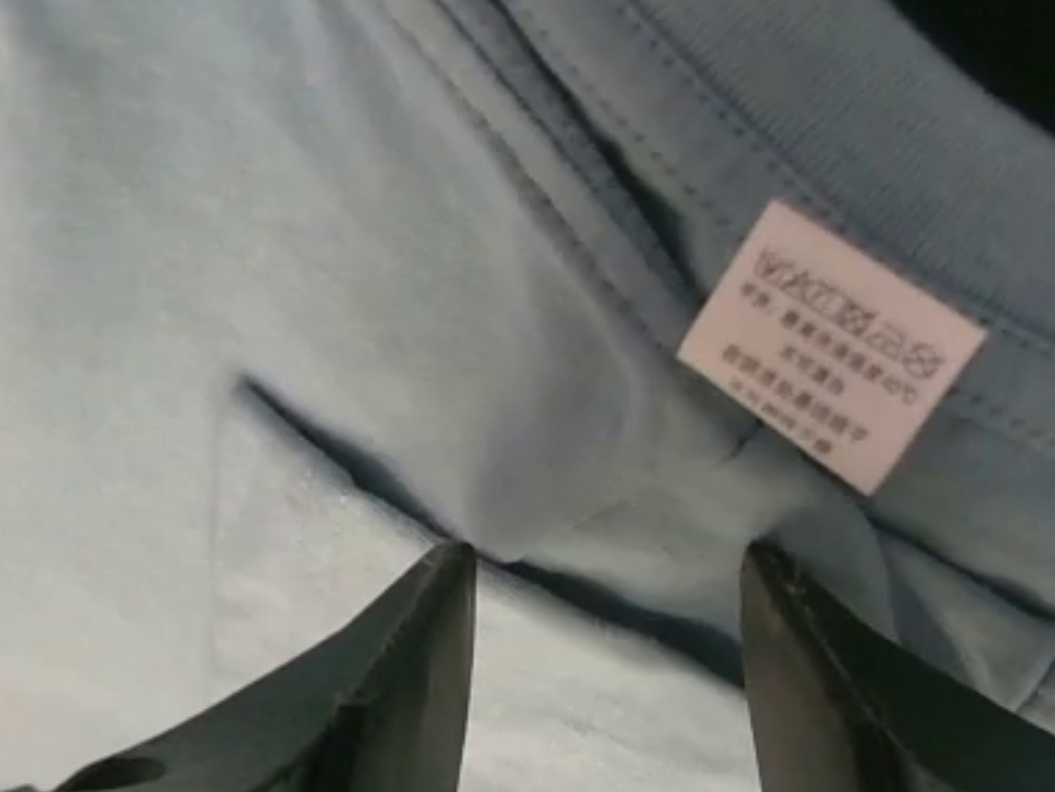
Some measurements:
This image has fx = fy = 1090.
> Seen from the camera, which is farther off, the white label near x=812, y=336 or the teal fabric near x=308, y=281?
I think the teal fabric.
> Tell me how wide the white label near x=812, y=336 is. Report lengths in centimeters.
The white label near x=812, y=336: about 2.7 centimeters.
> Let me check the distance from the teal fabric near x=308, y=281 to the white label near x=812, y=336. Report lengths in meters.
It comes to 0.071 meters.
